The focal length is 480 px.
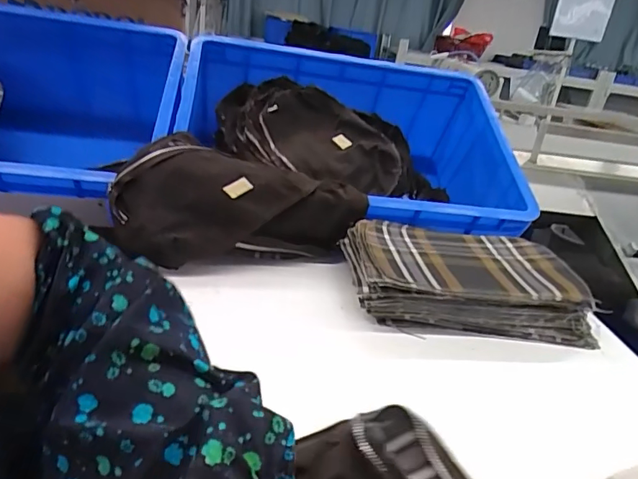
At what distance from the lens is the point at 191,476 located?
21.8 centimetres

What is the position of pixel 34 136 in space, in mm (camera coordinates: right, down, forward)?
(-483, -174, 818)

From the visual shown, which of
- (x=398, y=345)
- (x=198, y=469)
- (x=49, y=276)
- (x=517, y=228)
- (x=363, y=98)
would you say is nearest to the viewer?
(x=198, y=469)

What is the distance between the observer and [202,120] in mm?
749

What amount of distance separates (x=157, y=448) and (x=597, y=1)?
2.26 metres

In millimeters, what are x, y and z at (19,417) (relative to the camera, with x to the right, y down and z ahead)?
(-494, 293, 796)

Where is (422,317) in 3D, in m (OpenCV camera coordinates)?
(0.112, 0.084, 0.519)

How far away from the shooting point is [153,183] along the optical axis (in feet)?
1.80

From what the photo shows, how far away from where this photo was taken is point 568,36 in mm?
1845

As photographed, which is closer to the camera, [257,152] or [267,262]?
[267,262]

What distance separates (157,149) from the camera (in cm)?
58.3

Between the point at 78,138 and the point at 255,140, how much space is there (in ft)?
1.10

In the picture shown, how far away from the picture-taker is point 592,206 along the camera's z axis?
40.50 inches

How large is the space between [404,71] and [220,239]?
490mm

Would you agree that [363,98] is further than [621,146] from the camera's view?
No

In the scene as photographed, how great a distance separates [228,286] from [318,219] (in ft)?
0.47

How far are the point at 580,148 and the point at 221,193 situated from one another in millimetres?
906

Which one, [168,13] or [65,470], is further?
[168,13]

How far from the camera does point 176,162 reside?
56.6 centimetres

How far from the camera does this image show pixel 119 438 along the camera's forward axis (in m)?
0.23

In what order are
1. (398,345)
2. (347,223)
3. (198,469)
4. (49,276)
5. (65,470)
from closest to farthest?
(198,469)
(65,470)
(49,276)
(398,345)
(347,223)

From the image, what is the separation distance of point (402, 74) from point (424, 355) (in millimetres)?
545

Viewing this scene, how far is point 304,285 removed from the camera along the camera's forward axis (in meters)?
0.56
